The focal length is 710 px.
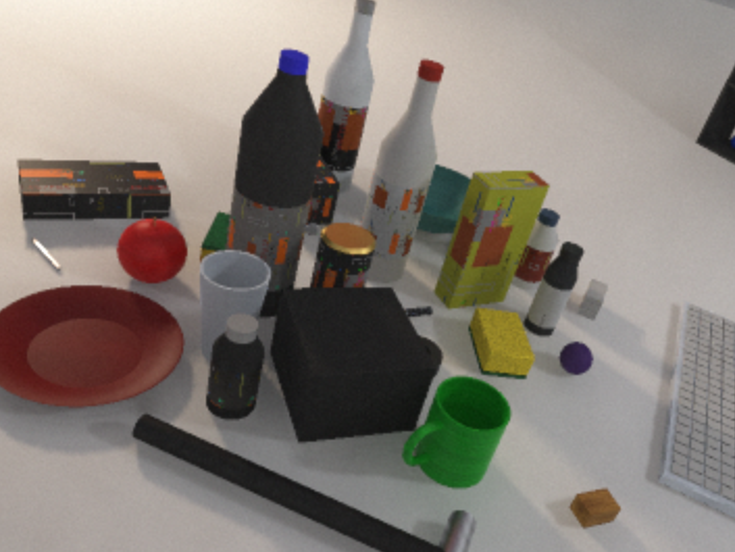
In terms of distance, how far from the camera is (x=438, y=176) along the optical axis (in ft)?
4.058

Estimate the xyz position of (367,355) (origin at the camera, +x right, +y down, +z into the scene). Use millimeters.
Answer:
(0, 80, 714)

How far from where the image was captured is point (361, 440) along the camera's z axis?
0.744 m

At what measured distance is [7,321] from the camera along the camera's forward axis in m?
0.760

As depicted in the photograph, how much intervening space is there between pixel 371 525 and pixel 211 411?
0.210 meters

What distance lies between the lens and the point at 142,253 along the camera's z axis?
841mm

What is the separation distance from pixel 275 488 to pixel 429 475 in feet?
0.540

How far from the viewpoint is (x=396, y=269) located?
3.260 ft

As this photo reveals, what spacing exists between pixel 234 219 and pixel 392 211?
0.217m

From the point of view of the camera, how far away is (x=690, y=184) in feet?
5.323

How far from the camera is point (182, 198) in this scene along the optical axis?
1.067 m

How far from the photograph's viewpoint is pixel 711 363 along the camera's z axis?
97.8cm

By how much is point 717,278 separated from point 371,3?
0.770 metres

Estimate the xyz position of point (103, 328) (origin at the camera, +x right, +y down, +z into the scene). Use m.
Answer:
(-0.288, 0.057, 0.798)

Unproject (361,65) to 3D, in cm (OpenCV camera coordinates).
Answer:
(-0.8, -31.7, 108.3)

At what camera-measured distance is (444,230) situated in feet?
3.621

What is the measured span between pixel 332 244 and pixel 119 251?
0.823 ft
